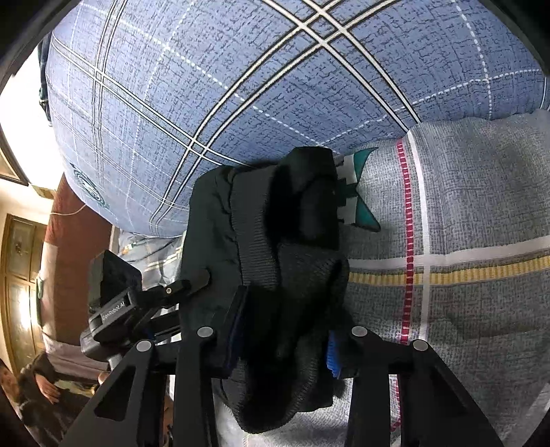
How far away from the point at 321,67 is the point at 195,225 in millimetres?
166

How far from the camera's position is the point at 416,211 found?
113mm

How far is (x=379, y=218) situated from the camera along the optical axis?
0.439 ft

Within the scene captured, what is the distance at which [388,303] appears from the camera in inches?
4.19

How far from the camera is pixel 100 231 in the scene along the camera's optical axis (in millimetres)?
613

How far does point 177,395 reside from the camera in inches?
1.77

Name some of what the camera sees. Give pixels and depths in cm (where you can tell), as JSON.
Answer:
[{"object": "pants", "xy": [268, 261], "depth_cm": 11.8}, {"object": "wooden cabinet", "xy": [21, 275]}, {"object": "grey blanket", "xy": [464, 223]}, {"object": "person", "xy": [38, 385]}]

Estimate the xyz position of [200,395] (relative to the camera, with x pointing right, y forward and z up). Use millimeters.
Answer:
(-24, 47, -48)

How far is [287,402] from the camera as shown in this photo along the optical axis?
0.092 metres

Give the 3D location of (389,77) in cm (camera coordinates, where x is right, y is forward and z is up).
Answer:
(6.9, 9.1, 10.0)

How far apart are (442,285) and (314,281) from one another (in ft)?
0.236

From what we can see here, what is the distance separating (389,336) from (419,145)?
0.129m

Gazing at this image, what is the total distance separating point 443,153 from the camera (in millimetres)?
103

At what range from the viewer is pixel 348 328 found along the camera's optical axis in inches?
3.34

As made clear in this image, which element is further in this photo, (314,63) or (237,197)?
(237,197)

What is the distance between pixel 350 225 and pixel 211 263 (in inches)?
4.37

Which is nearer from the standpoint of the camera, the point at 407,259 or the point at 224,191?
the point at 407,259

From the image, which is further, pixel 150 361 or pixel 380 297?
pixel 380 297
